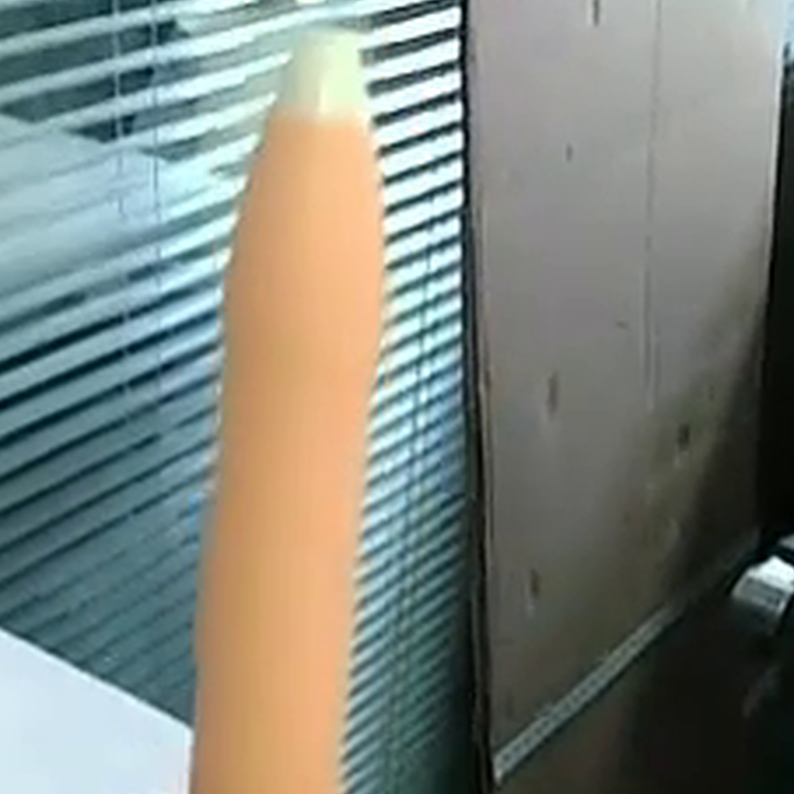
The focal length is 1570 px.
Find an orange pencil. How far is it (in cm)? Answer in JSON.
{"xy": [278, 606], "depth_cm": 13.0}
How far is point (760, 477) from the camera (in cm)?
121.2
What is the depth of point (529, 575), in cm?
103.9
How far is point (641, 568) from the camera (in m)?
1.13
